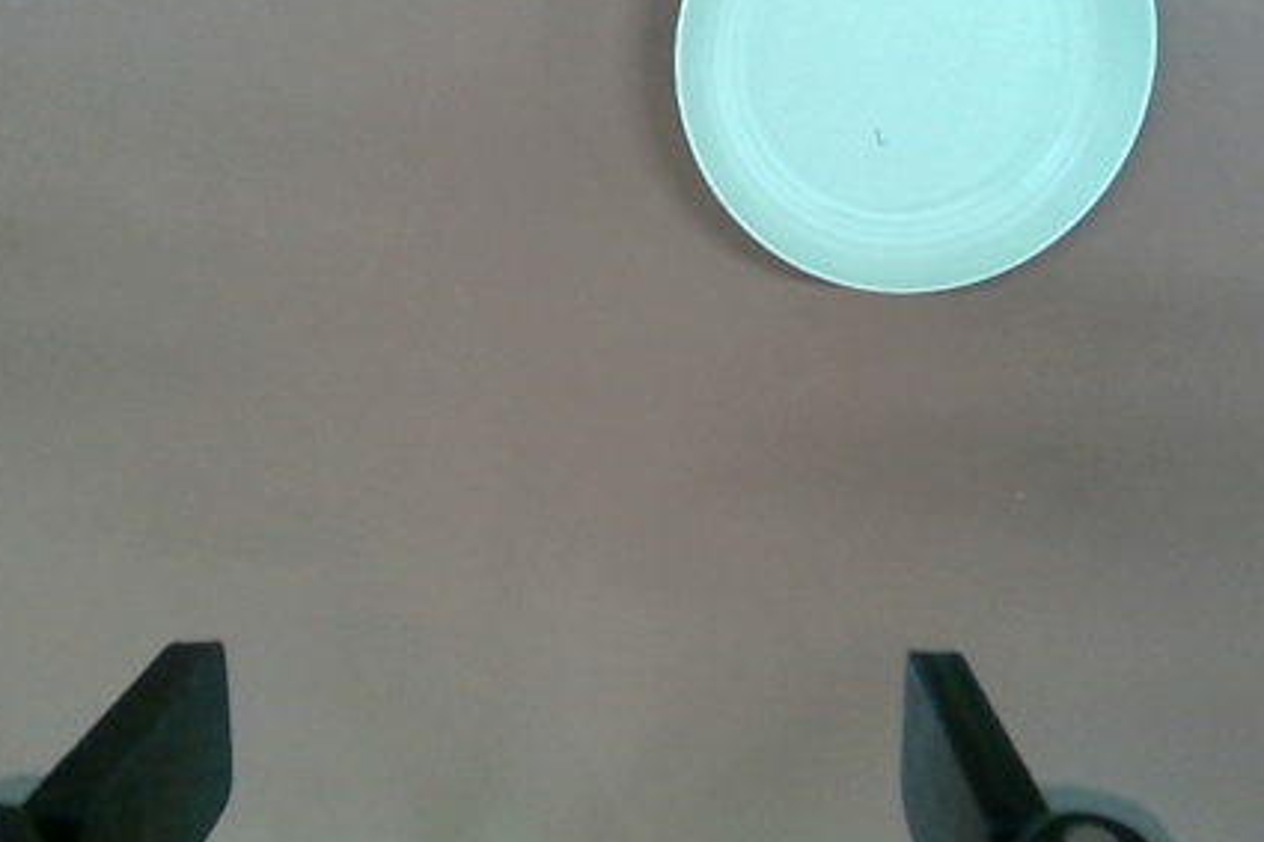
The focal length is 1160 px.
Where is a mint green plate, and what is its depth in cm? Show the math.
Pixel: (920, 13)
Endpoints: (676, 52), (1155, 52)
Size in the image = 1155 - 676 = 479 px
Actual size: about 22.5 cm
Depth = focal length * actual size / size in the image = 1160 * 22.5 / 479 = 54.5 cm
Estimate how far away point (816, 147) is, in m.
0.567
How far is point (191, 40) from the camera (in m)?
0.565
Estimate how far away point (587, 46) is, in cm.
56.3
